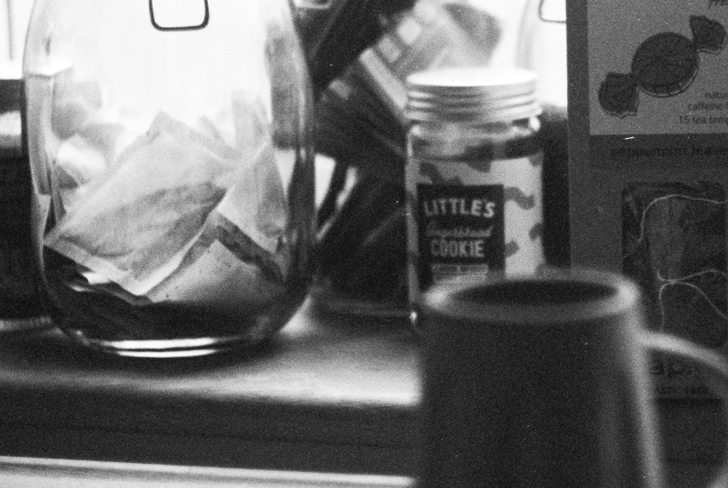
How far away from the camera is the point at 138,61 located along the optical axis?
1.15 m

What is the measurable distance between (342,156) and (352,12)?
0.28 ft

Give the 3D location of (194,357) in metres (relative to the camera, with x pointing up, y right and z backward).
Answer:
(-0.06, -0.09, -1.14)

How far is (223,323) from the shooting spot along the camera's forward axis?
3.71 feet

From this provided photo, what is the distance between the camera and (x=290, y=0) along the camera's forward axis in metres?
1.16

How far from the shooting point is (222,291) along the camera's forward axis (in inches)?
44.2

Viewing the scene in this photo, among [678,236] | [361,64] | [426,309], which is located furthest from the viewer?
[361,64]

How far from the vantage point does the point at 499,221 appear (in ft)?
3.57

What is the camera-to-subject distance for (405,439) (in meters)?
1.04

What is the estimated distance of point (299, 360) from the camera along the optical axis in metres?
1.13

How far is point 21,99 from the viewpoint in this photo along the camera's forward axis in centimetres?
118

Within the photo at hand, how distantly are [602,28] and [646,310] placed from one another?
14 cm

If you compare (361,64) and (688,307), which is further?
(361,64)

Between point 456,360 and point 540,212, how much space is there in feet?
1.35

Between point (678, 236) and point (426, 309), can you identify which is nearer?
point (426, 309)

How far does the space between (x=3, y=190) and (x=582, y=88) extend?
370 mm

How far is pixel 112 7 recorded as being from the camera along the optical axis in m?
1.15

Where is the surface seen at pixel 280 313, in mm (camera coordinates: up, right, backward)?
(-38, -46, -1151)

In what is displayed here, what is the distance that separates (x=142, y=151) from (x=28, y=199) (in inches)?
4.0

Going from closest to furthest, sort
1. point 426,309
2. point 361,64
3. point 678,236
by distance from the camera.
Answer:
point 426,309 < point 678,236 < point 361,64

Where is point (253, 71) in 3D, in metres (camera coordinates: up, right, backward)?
(0.10, -0.06, -1.15)

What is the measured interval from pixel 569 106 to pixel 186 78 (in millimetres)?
260
